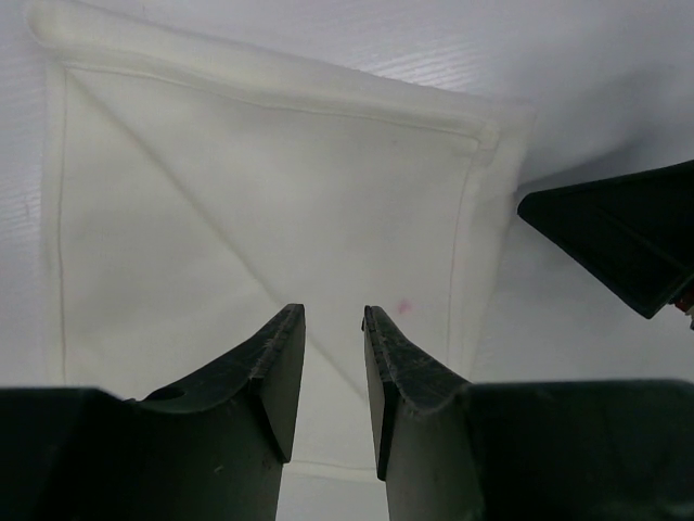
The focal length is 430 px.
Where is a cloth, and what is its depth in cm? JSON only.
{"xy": [228, 181], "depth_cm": 22.3}
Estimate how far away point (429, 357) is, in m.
0.097
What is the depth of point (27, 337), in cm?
22.3
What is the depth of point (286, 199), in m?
0.230
